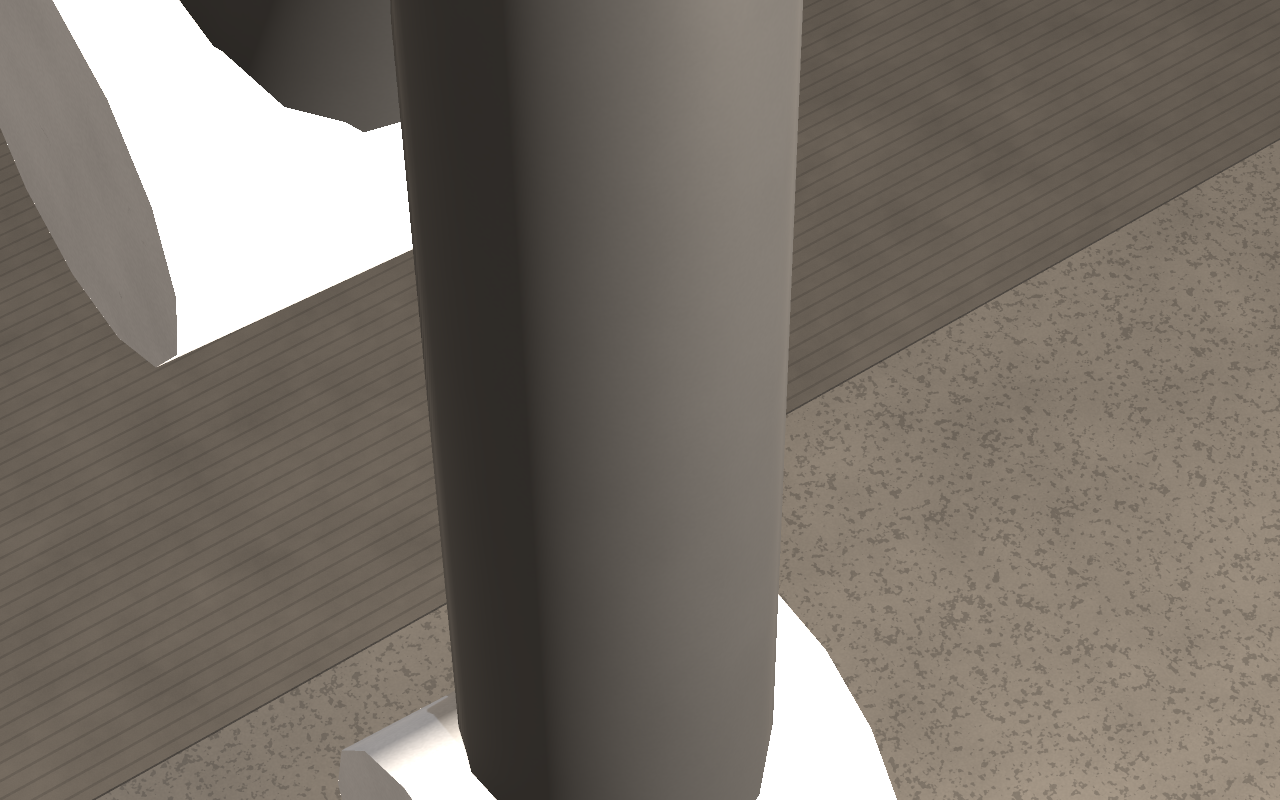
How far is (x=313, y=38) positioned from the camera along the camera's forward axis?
471 mm

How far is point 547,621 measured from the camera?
21.07 inches

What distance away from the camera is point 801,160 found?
7.321 feet

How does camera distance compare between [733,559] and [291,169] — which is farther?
[733,559]

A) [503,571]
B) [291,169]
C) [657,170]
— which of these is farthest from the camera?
[503,571]

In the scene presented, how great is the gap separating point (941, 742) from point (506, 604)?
360mm

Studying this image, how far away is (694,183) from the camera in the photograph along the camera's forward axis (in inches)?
17.92

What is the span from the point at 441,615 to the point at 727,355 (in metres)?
0.43

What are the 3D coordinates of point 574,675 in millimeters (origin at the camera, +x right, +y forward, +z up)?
(-12, 544, -51)

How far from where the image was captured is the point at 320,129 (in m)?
0.49

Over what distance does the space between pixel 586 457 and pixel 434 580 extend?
4.868ft

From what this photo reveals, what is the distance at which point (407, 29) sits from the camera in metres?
0.45

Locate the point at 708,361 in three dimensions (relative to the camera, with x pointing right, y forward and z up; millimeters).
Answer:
(11, 488, 6)

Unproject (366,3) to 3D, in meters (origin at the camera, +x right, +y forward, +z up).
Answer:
(-0.043, 0.462, 0.062)

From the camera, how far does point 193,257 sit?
49.1 cm

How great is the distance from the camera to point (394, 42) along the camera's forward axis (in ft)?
1.53

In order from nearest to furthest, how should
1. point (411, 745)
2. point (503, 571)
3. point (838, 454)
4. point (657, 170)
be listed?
point (657, 170), point (503, 571), point (411, 745), point (838, 454)

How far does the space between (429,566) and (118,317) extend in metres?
1.45

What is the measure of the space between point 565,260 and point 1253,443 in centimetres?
52.9

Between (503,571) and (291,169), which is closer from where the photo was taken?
(291,169)

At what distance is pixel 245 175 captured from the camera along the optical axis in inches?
19.22

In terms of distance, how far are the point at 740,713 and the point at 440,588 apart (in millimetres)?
1404
